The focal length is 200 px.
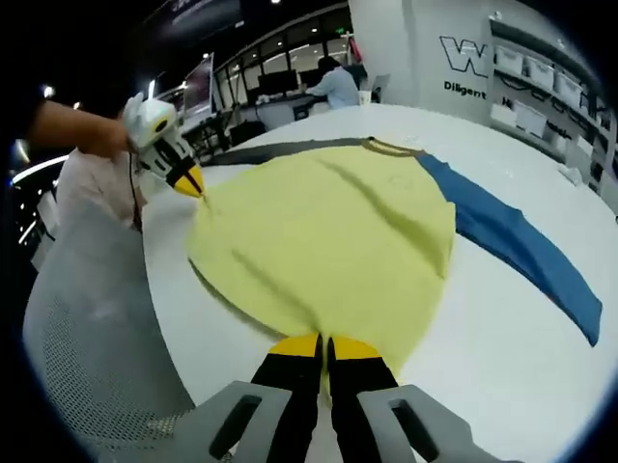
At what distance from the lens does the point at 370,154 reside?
35.0cm

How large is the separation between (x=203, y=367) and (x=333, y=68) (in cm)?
240.4

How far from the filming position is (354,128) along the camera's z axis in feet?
1.686

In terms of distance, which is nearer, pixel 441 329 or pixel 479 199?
pixel 441 329

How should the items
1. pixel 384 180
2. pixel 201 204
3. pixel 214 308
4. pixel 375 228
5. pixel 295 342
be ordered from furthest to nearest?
pixel 201 204, pixel 384 180, pixel 375 228, pixel 214 308, pixel 295 342

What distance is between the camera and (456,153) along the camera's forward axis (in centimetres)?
34.7

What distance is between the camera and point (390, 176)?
284mm

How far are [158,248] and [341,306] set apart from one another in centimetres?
29.6

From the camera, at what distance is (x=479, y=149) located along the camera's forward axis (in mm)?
369

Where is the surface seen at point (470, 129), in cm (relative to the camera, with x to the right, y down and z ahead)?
(56.1, -41.7, 52.4)

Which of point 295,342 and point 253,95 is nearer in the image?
point 295,342

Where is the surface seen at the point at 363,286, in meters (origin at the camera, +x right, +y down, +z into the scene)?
(0.035, 0.037, 0.160)

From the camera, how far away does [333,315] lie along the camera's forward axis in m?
0.142

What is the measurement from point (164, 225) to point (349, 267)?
1.124 ft

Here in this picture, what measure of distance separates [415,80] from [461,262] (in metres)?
2.660

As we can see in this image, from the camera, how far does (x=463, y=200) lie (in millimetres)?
225

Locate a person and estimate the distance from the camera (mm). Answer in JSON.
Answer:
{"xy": [337, 81], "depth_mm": 1601}

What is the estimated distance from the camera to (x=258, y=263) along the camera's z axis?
187mm
